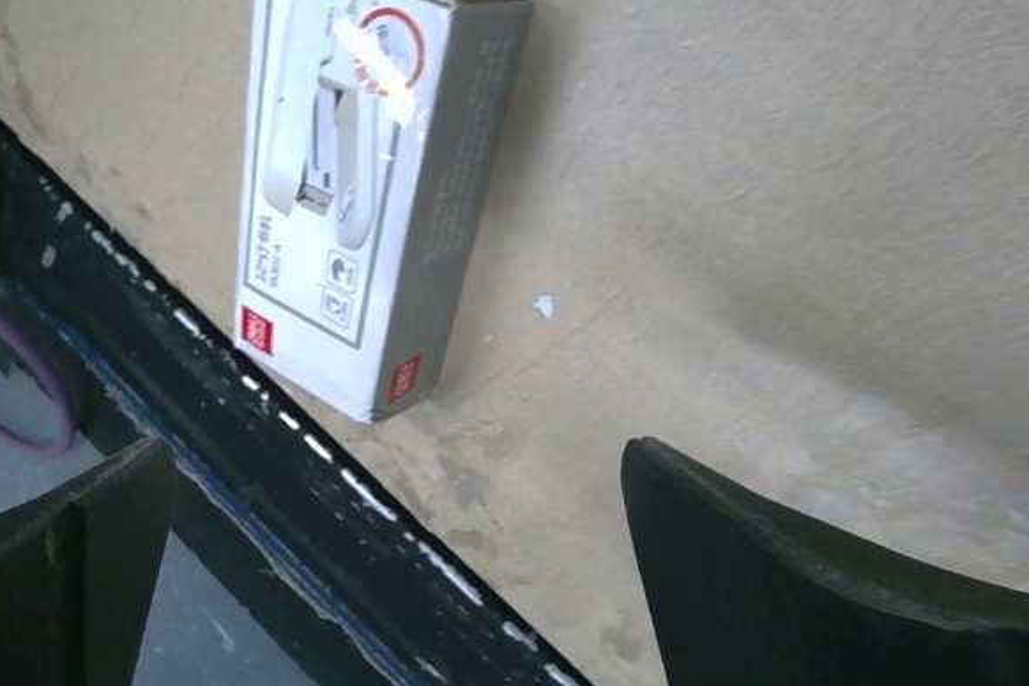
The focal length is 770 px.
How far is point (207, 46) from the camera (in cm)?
23.3
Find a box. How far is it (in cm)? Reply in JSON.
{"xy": [388, 36], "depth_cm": 15.7}
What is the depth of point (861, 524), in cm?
17.4
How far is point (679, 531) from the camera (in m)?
0.12
